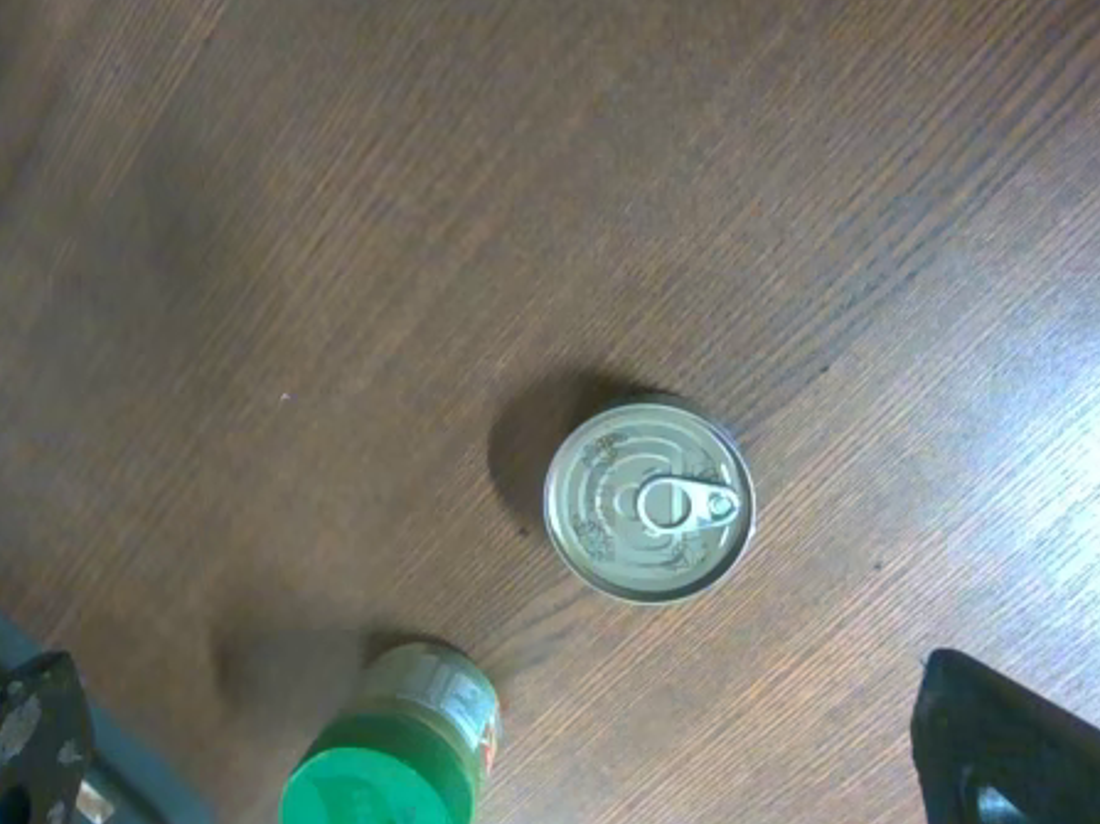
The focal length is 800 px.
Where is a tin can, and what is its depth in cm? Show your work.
Position in the image: (648, 493)
Endpoints: (558, 548), (742, 455)
Size in the image = √((742 - 558)² + (548 - 455)²) = 206 px
Real size ≈ 7.6 cm
Depth = focal length × real size / size in the image = 800 × 7.6 / 206 = 29.5 cm
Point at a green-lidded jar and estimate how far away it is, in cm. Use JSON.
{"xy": [385, 783], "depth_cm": 27.4}
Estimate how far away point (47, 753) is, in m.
0.083
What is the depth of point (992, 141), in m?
0.277
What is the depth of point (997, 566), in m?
0.300
